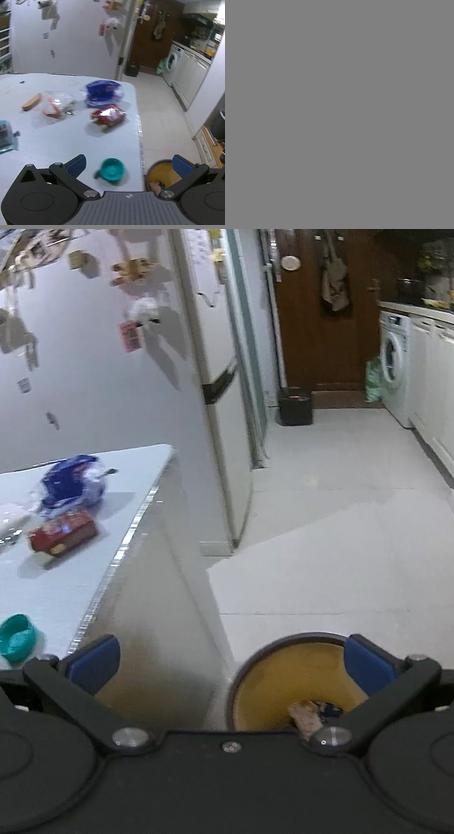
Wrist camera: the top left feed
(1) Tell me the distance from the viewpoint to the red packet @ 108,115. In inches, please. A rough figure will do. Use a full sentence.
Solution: Looking through the camera, the red packet @ 108,115 is about 13 inches away.
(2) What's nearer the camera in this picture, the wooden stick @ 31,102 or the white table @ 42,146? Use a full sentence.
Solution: Of the two, the wooden stick @ 31,102 and the white table @ 42,146, the one nearest the camera is the white table.
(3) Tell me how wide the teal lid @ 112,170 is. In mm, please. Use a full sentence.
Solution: The true width of the teal lid @ 112,170 is 49 millimetres.
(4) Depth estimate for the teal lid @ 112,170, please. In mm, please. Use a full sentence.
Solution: The range from the camera to the teal lid @ 112,170 is 257 millimetres.
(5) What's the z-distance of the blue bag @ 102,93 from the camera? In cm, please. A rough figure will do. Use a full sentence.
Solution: Looking through the camera, the blue bag @ 102,93 is about 40 centimetres away.
